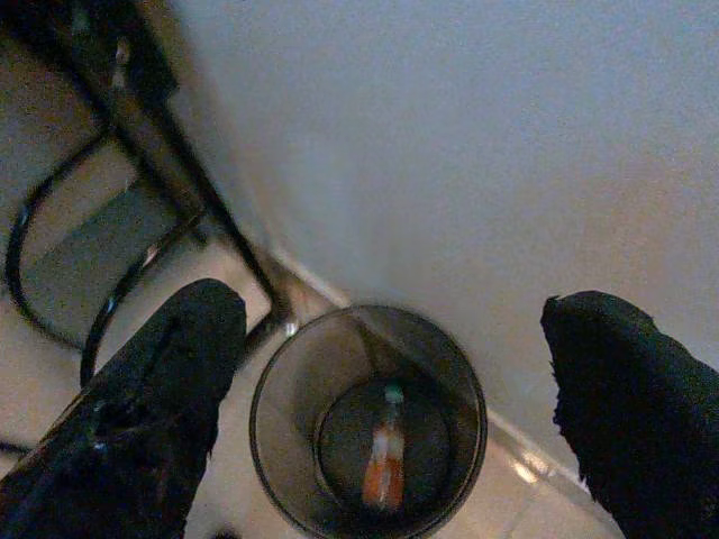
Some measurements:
(1) Looking at this photo, what's the depth of the spot at pixel (579, 365)?
Solution: 8.7 centimetres
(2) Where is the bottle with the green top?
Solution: The bottle is inside the round bin on the floor.
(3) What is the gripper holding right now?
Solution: Nothing
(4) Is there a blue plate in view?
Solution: No, there is no blue plate in view.
(5) How far is the orange bottle near (383, 462) to the spot at pixel (319, 469)?
Solution: 9.2 centimetres
(6) Check whether the distance from the camera to the orange bottle near (383, 462) exceeds 100 centimetres. True or false?
Solution: false
